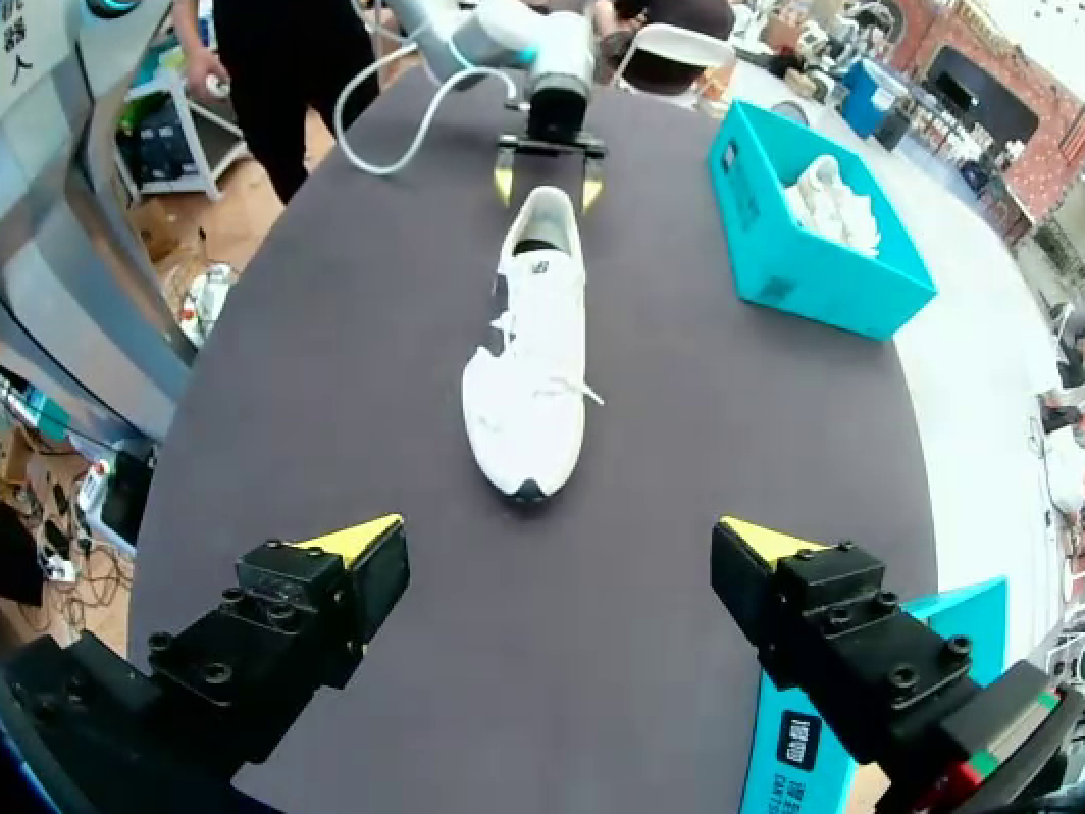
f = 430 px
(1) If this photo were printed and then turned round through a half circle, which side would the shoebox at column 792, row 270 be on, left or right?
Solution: left
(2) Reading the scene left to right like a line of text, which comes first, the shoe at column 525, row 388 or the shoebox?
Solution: the shoe
